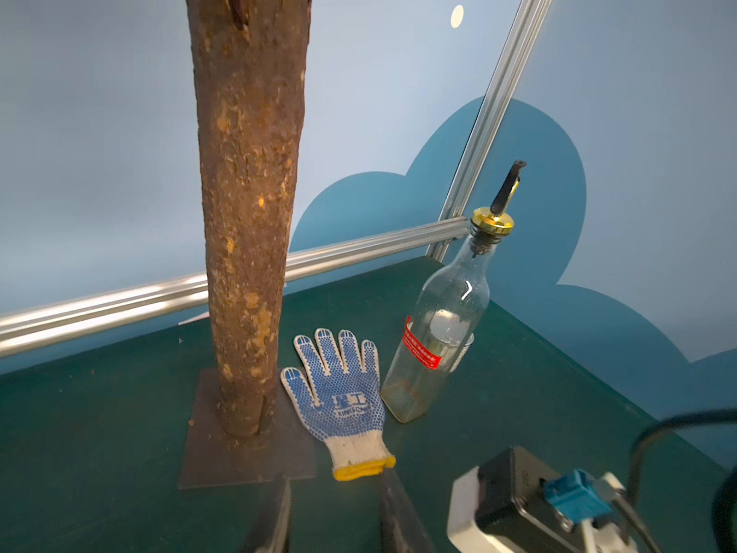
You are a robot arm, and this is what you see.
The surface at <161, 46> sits 0.292 m from the camera.
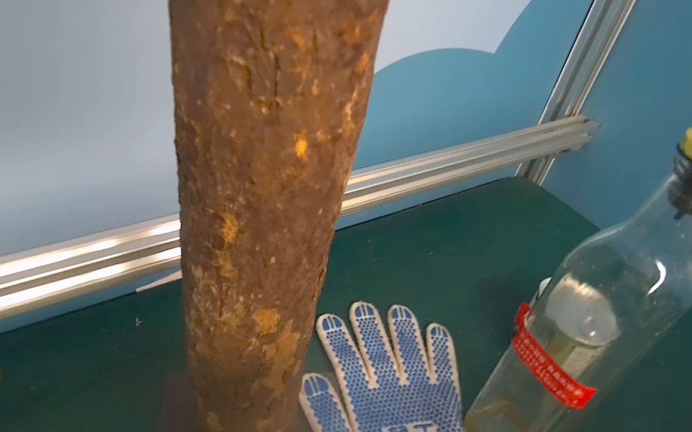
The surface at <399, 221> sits 0.532 m from the camera.
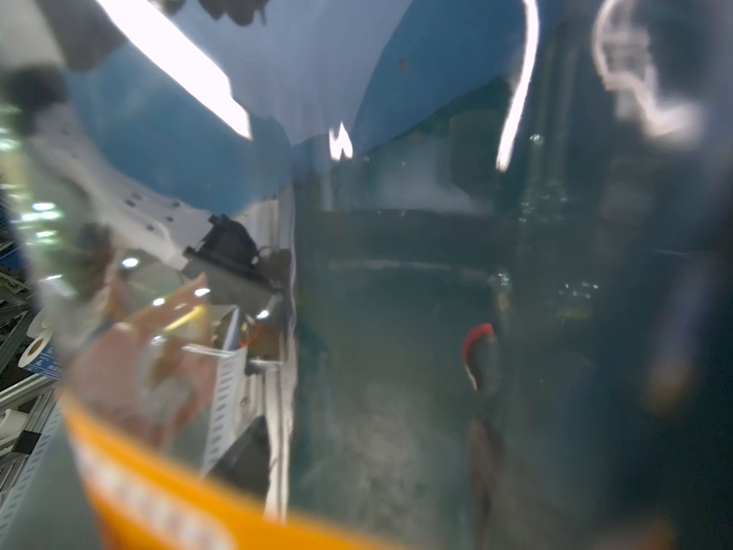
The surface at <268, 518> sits 0.067 m from the camera.
